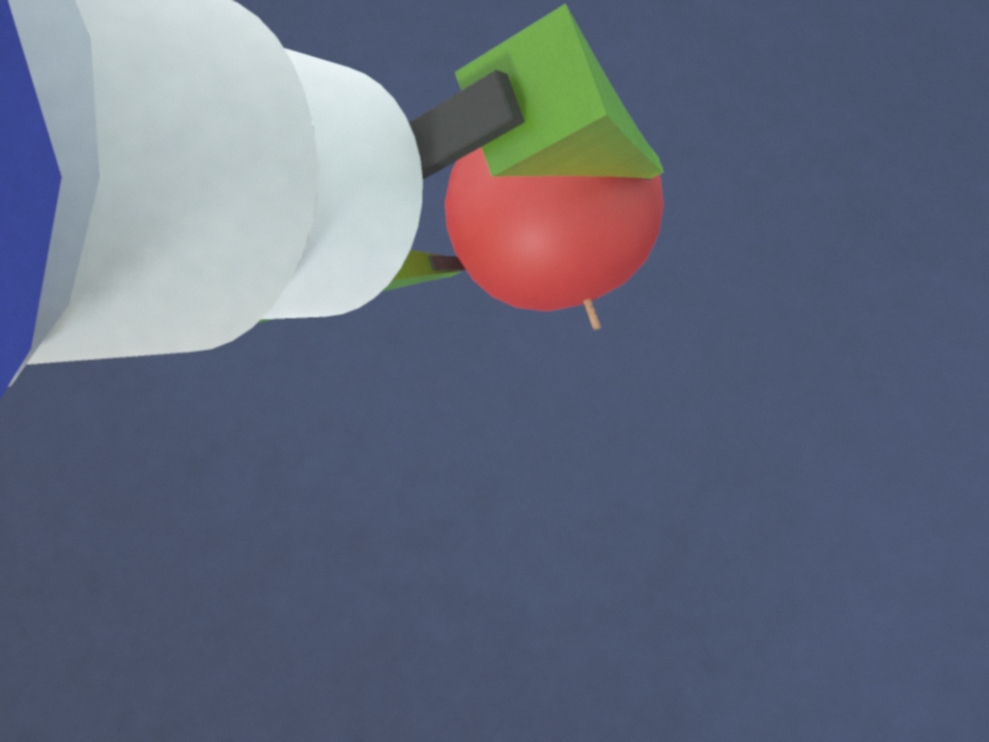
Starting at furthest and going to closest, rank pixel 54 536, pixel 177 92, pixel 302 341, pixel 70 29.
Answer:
pixel 302 341 → pixel 54 536 → pixel 177 92 → pixel 70 29

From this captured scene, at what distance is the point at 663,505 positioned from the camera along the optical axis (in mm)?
1325

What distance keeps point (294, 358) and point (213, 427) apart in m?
0.149

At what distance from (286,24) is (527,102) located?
1669 millimetres

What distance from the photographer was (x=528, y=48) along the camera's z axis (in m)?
0.209

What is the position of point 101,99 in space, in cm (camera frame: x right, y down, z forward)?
(-5.4, -3.7, 13.6)

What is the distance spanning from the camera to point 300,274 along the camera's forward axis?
19.2cm

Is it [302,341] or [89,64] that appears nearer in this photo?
[89,64]

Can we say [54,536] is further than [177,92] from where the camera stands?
Yes

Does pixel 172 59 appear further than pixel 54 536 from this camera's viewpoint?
No

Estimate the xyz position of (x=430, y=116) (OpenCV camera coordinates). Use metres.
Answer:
(-0.014, -0.055, 0.216)

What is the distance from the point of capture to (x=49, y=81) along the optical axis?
12.3cm

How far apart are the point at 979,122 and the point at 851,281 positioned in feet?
1.309

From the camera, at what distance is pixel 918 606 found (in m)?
1.259

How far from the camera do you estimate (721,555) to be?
129.3cm

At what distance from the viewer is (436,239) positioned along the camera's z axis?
152.8 centimetres

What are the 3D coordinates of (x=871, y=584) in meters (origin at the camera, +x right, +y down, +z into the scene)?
(0.484, 0.273, 1.273)

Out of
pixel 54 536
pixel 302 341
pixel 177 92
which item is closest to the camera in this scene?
pixel 177 92

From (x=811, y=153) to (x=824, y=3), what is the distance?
0.341m

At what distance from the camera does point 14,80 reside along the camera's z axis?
0.096m

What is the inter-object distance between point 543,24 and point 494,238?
104mm

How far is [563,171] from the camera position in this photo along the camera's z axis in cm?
24.4
